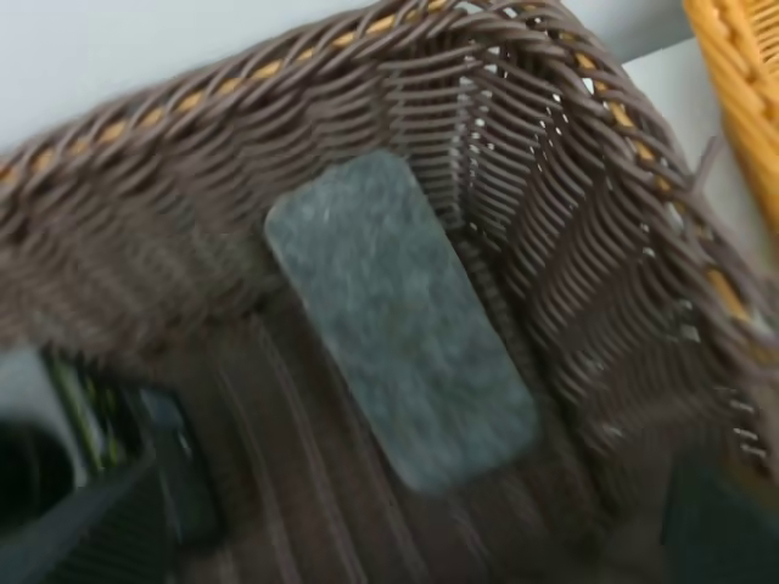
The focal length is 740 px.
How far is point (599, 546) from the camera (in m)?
0.270
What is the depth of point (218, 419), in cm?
28.9
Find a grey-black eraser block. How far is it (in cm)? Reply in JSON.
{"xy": [402, 316], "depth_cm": 27.1}
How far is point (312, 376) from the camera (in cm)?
29.1
